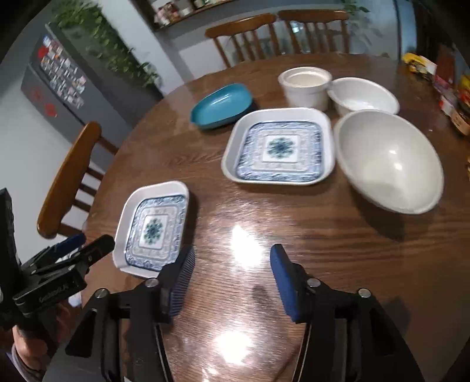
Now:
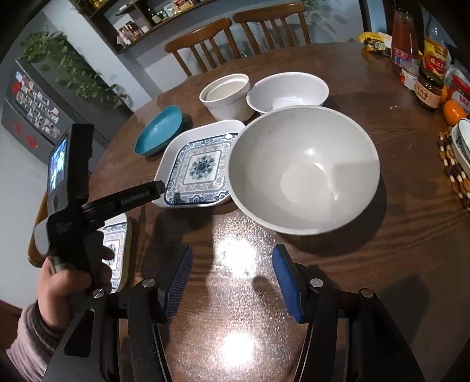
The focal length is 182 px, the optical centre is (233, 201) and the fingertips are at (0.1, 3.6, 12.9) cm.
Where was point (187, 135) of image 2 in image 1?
[260, 115]
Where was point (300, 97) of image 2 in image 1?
[371, 104]
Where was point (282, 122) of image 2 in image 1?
[371, 122]
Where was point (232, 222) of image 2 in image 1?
[320, 203]
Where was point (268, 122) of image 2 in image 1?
[360, 119]
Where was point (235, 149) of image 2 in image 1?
[339, 135]
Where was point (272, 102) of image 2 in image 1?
[346, 102]
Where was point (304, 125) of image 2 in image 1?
[386, 130]
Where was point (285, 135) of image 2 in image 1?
[370, 134]
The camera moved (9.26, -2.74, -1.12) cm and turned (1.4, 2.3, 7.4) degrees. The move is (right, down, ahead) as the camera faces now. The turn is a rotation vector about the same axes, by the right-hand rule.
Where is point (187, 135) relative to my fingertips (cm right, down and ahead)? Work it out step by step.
Match in image 1: (260, 115)
Lens distortion: too large to triangulate
Depth by eye ~ 28.8 cm
Right of the camera ~ -7.9 cm
Down from the camera ~ -11.2 cm
From the fingertips = (right, down, depth) - fingertips = (-7.9, -11.2, 28.8) - (0.1, 3.6, 12.9) = (-8.0, -14.8, 15.9) cm
Would the fingertips close on that exact spot? no
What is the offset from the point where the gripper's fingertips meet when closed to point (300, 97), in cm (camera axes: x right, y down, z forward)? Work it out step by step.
Match in image 1: (371, 104)
Lens distortion: too large to triangulate
Depth by eye ~ 23.4 cm
Right of the camera ~ 10.4 cm
Down from the camera ~ -16.0 cm
From the fingertips = (right, down, depth) - fingertips = (10.4, -16.0, 23.4) - (0.1, 3.6, 12.9) = (10.3, -19.6, 10.5) cm
Would the fingertips close on that exact spot? no
